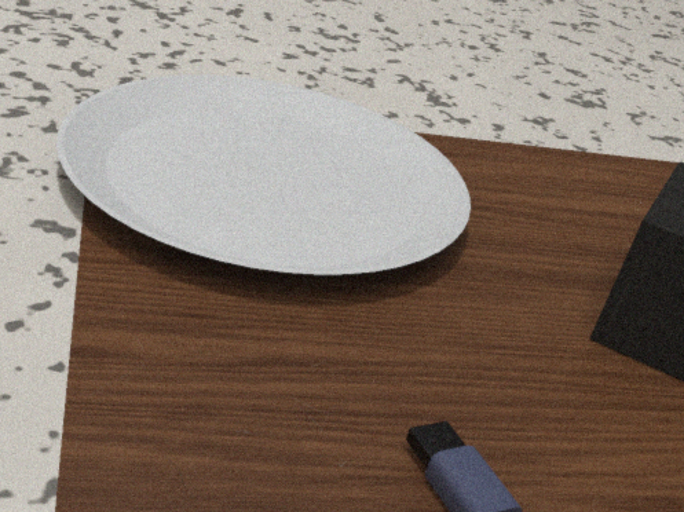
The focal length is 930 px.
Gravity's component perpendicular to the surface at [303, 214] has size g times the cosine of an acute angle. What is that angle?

0 degrees

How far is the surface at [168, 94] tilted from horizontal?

29 degrees

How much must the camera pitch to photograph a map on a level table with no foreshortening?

59 degrees

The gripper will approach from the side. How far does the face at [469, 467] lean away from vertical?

90 degrees

